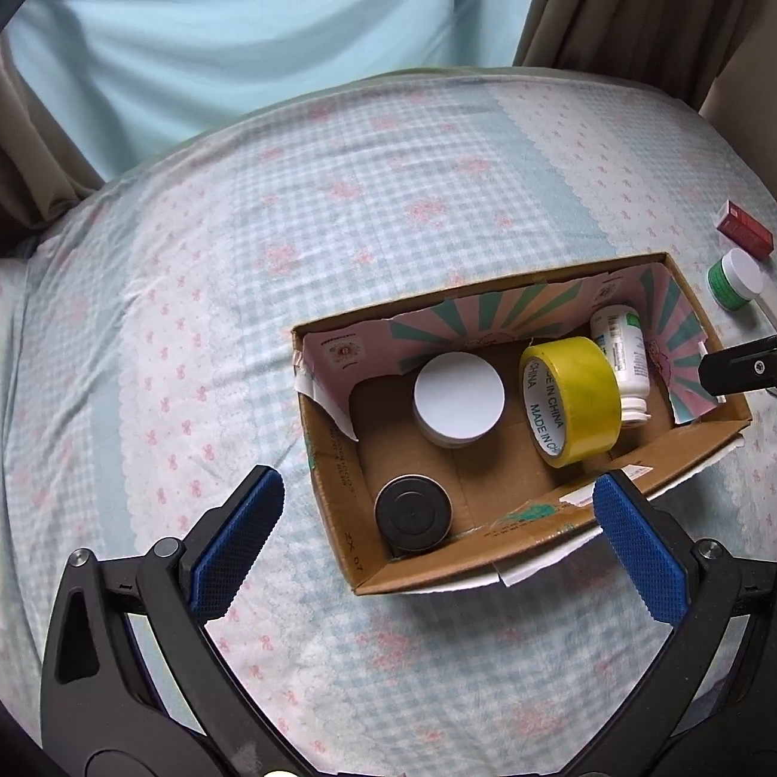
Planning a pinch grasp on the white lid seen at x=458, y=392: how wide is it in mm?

About 70 millimeters.

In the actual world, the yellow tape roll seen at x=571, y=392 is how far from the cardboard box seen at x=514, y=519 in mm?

About 99 millimeters.

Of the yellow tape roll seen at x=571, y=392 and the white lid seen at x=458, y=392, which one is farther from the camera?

The white lid.

